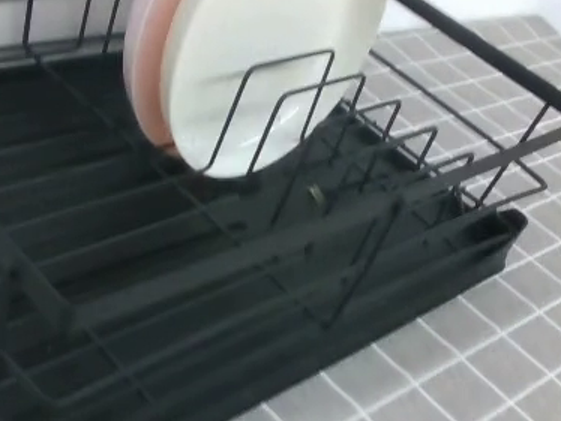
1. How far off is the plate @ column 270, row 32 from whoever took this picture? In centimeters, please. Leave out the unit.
54.3
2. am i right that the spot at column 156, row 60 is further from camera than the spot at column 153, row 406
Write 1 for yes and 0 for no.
1
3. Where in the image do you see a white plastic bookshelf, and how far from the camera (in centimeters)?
not in the image
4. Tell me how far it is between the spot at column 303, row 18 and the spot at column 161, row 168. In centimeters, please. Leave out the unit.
12.5
